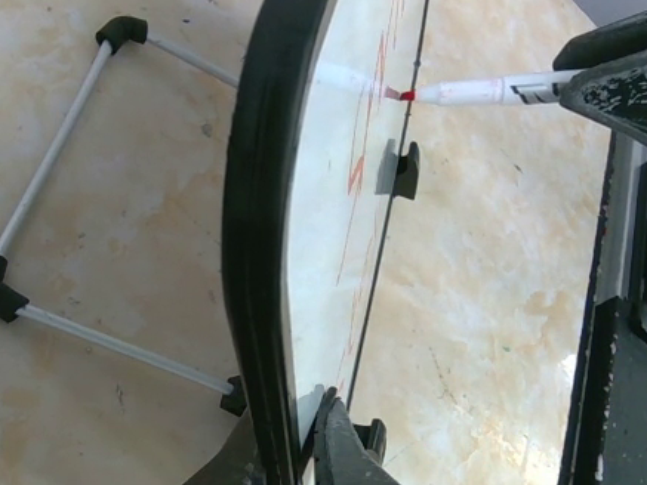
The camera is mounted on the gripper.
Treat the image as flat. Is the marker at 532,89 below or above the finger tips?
Above.
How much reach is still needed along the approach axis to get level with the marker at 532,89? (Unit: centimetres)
11.6 cm.
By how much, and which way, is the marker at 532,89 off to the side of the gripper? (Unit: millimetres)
Right by 79 mm.
